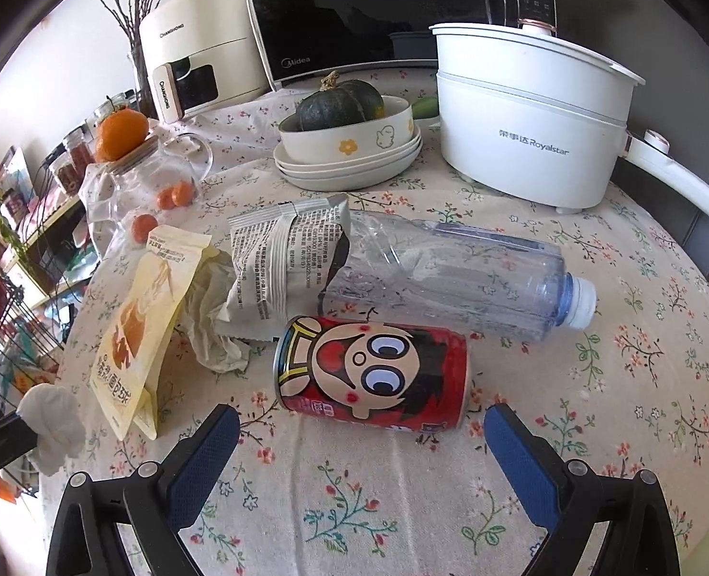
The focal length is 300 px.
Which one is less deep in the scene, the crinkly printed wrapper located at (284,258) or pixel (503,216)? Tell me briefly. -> Closer: the crinkly printed wrapper located at (284,258)
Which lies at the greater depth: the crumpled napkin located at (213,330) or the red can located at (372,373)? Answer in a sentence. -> I'd go with the crumpled napkin.
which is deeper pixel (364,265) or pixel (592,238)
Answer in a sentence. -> The more distant is pixel (592,238).
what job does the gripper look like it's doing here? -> it looks like it's clearing rubbish off a table.
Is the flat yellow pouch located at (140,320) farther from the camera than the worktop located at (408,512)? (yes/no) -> yes
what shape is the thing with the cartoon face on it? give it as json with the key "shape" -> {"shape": "cylinder"}
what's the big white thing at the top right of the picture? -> it's a white electric cooking pot with a lid and a long handle.
